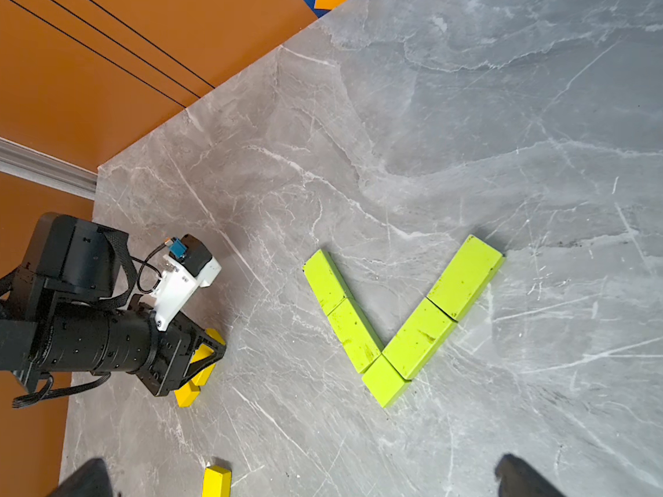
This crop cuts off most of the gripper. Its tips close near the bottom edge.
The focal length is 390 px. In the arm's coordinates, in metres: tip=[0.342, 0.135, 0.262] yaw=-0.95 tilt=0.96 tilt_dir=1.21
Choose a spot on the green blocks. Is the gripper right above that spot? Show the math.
Green blocks: pixel (419, 339)
Spot straight below the gripper: (518, 416)
Error right in the picture ≈ -0.065 m
Error up in the picture ≈ 0.054 m
Picture right, in the arm's axes = (cos(yaw), sin(yaw)) = (cos(-0.95), sin(-0.95)) = (0.582, -0.813)
Picture up, in the arm's axes = (-sin(yaw), cos(yaw)) = (0.813, 0.582)
Move = error right · picture right + error up · picture up = -0.065 · (0.582, -0.813) + 0.054 · (0.813, 0.582) = (0.006, 0.084) m
Target = tip + move = (0.342, 0.135) + (0.006, 0.084) = (0.348, 0.219) m
Length of the move = √(0.006² + 0.084²) = 0.084 m
Lined up (within 0.02 m)? 0.084 ≥ 0.02, so no
